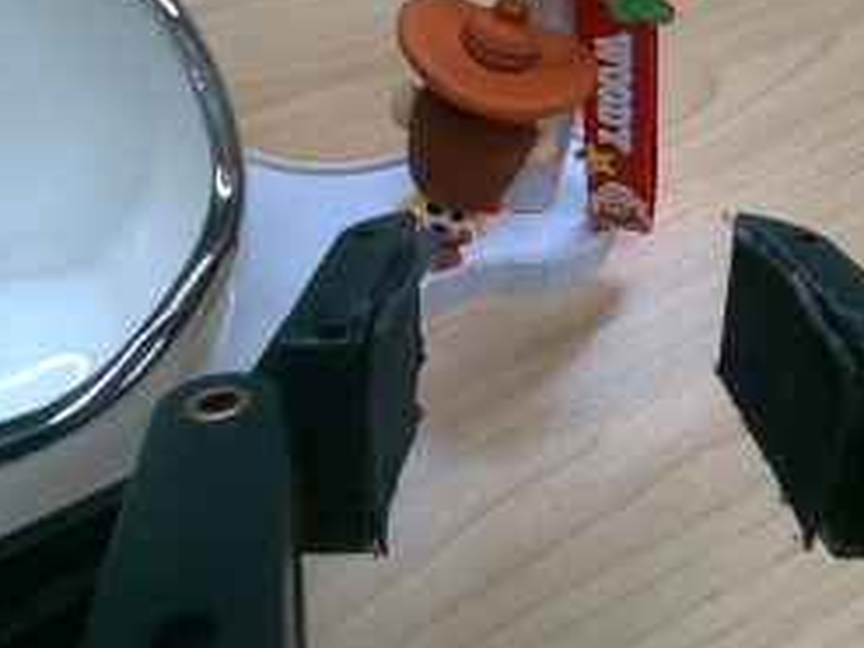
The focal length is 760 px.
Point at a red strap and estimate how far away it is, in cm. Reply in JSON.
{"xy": [620, 75], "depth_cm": 16.7}
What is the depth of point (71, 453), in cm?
10.8
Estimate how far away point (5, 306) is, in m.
0.172
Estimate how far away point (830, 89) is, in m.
0.284
